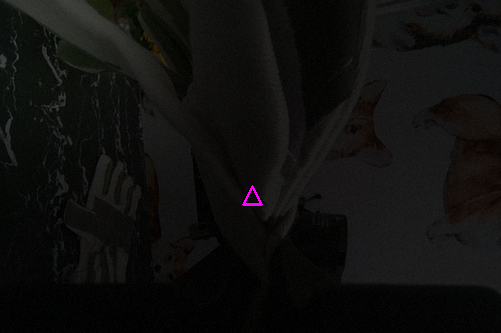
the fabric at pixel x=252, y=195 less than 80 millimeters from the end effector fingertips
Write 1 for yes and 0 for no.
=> 1
